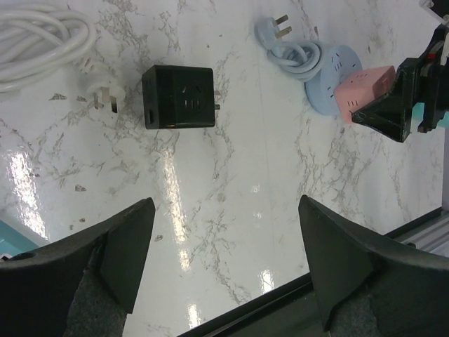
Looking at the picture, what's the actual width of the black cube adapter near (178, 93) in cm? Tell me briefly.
Probably around 7.4 cm.
